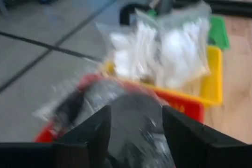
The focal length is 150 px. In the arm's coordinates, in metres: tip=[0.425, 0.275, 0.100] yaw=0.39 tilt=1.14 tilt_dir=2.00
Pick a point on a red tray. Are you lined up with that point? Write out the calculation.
Red tray: pixel (187, 106)
Going straight down, the gripper lands at: (141, 162)
Offset right in the image ≈ 0.057 m
Offset up in the image ≈ 0.042 m
Image right, in the arm's axes = (cos(yaw), sin(yaw)) = (cos(0.39), sin(0.39)) = (0.925, 0.380)
Image up, in the arm's axes = (-sin(yaw), cos(yaw)) = (-0.380, 0.925)
Move = offset right × image right + offset up × image up = 0.057 × (0.925, 0.380) + 0.042 × (-0.380, 0.925) = (0.037, 0.061) m
Target = tip + move = (0.425, 0.275) + (0.037, 0.061) = (0.462, 0.336) m
Length of the move = √(0.037² + 0.061²) = 0.071 m
Lined up (within 0.02 m)? 0.071 ≥ 0.02, so no
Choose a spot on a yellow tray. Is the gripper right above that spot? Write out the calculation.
Yellow tray: pixel (215, 79)
Going straight down, the gripper lands at: (141, 162)
Offset right in the image ≈ 0.105 m
Offset up in the image ≈ 0.081 m
Image right, in the arm's axes = (cos(yaw), sin(yaw)) = (cos(0.39), sin(0.39)) = (0.925, 0.380)
Image up, in the arm's axes = (-sin(yaw), cos(yaw)) = (-0.380, 0.925)
Move = offset right × image right + offset up × image up = 0.105 × (0.925, 0.380) + 0.081 × (-0.380, 0.925) = (0.066, 0.115) m
Target = tip + move = (0.425, 0.275) + (0.066, 0.115) = (0.491, 0.390) m
Length of the move = √(0.066² + 0.115²) = 0.133 m
Lined up (within 0.02 m)? 0.133 ≥ 0.02, so no
